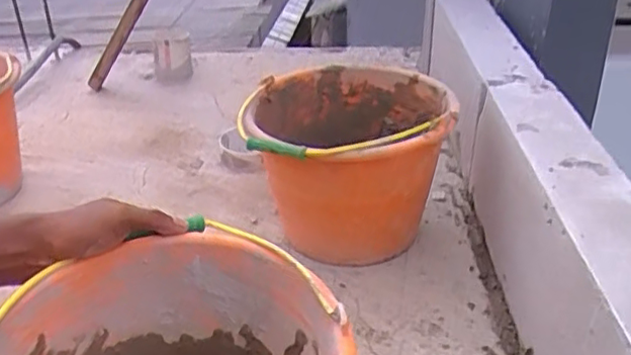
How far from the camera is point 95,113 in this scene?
146.9 cm

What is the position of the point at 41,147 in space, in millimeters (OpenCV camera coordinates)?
(-573, -64, 1307)

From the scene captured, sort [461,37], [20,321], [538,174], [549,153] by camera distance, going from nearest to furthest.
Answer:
[20,321]
[538,174]
[549,153]
[461,37]

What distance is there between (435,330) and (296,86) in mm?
446

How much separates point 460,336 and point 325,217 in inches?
9.22

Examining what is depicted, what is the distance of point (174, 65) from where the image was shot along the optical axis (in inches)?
64.81

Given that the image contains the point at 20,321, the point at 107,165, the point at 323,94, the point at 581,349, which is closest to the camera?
the point at 20,321

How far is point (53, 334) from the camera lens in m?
0.561

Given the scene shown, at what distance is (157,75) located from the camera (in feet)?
5.393

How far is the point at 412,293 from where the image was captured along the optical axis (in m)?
0.894

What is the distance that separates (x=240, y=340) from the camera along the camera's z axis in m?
0.645

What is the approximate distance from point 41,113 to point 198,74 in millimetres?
421

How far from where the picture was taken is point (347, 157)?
2.602ft

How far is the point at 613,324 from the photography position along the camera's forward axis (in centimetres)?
51.3

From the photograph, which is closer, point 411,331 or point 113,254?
point 113,254

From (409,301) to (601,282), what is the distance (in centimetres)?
34.5

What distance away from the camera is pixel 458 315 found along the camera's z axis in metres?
0.853

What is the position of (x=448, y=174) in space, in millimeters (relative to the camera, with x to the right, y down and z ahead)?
(256, -6, 1217)

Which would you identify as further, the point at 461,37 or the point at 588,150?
the point at 461,37

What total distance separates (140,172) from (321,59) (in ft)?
2.513

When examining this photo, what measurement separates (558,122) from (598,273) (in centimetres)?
31.7

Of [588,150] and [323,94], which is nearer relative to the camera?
[588,150]

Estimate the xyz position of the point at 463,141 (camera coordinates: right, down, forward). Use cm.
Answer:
(28.1, -6.9, 119.9)
